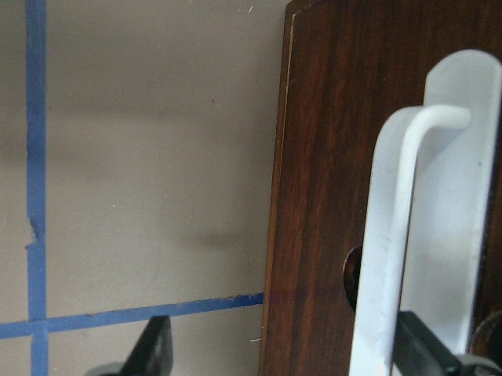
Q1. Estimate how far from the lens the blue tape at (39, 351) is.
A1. about 23.1 cm

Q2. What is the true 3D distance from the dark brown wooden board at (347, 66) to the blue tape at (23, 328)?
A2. about 25.2 cm

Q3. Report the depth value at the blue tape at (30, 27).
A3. about 20.6 cm

